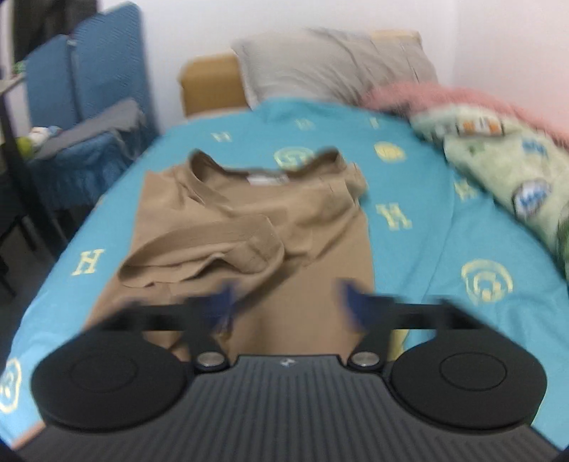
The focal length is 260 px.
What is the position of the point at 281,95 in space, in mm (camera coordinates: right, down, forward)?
(-23, -356, 697)

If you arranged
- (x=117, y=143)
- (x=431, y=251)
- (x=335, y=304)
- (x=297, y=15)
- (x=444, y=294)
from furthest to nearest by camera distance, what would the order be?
(x=297, y=15), (x=117, y=143), (x=431, y=251), (x=444, y=294), (x=335, y=304)

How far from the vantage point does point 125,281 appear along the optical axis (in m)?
0.204

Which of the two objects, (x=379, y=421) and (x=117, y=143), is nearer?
(x=379, y=421)

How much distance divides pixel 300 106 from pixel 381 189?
386 mm

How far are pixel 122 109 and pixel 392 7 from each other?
1130 mm

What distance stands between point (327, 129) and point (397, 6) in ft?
2.404

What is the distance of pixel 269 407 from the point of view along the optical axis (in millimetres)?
43

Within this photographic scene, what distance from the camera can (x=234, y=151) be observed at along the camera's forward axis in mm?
496

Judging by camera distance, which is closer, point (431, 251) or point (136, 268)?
point (136, 268)

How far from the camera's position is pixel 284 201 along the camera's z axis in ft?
0.926

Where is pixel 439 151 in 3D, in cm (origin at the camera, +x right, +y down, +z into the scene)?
(32.9, -15.2, 50.0)

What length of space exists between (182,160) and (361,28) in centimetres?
84.0

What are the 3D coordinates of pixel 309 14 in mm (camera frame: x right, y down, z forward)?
(75, -764, 760)

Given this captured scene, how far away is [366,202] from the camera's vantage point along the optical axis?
1.160 ft

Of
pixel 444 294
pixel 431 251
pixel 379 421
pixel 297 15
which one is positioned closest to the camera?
pixel 379 421

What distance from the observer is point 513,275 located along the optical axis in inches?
9.43

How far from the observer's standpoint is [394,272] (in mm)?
253

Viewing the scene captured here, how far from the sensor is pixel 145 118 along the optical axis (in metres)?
0.871

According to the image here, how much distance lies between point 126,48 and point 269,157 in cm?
91.6

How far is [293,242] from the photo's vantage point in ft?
0.777

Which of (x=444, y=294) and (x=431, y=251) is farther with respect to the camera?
(x=431, y=251)

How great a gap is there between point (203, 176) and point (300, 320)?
24.4 centimetres
